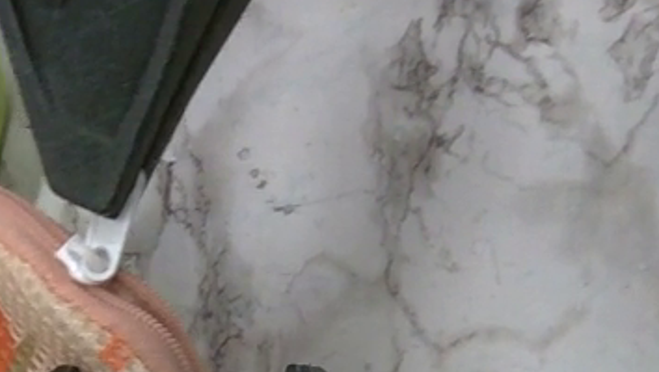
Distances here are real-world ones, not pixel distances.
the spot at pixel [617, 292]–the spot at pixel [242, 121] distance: 0.176 m.
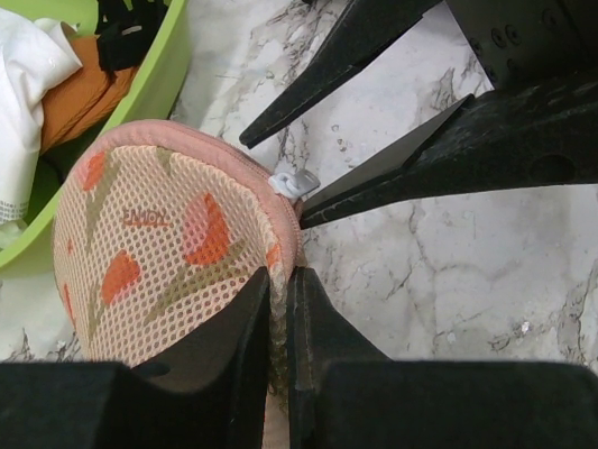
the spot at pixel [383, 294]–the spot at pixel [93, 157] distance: 0.194 m.
